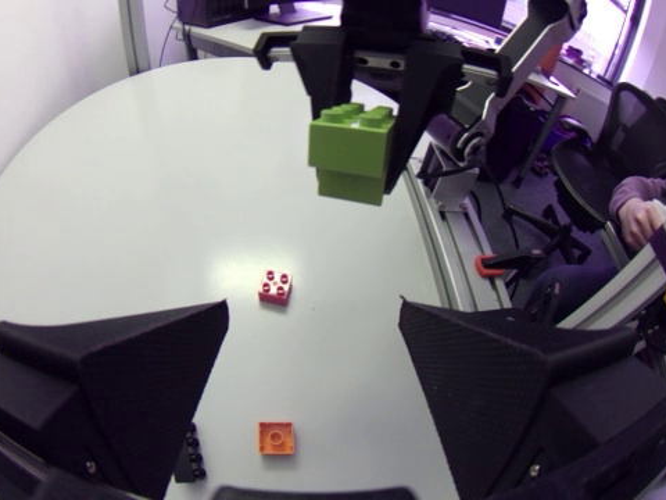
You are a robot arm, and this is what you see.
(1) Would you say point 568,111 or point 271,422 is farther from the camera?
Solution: Point 568,111
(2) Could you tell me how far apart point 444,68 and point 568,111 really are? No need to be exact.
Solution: About 321 cm
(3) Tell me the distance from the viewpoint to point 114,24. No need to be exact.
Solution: About 70 cm
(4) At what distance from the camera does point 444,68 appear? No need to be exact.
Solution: About 13 cm
